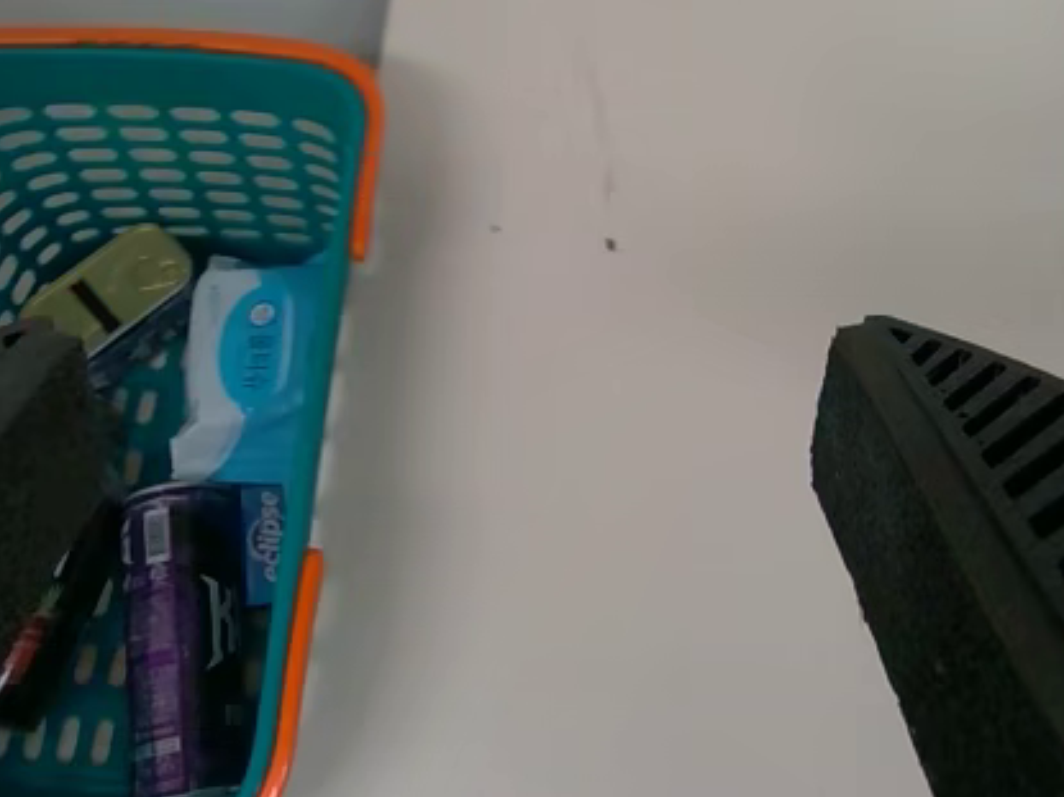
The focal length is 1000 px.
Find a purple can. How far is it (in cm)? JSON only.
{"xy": [183, 529], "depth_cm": 51.6}
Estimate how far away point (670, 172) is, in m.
0.518
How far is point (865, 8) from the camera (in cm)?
57.0
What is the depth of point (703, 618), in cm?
41.6
